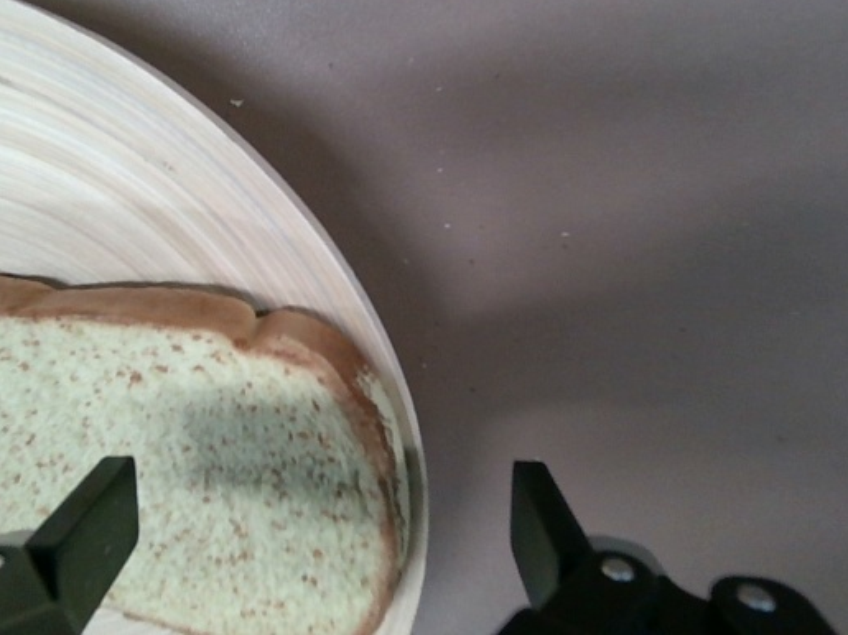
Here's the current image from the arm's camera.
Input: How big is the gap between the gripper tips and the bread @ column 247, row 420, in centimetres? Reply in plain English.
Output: 2.5 centimeters, roughly.
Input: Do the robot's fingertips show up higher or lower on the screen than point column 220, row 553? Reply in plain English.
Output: In the photo, the robot's fingertips appear higher than point column 220, row 553.
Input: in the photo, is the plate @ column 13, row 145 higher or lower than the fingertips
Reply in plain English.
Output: In the photo, the plate @ column 13, row 145 appears higher than the fingertips.
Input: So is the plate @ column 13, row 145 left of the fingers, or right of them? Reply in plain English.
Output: Left, as far as I can tell.
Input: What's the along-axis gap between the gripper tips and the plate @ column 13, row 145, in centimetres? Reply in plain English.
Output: It's 1.2 centimeters.
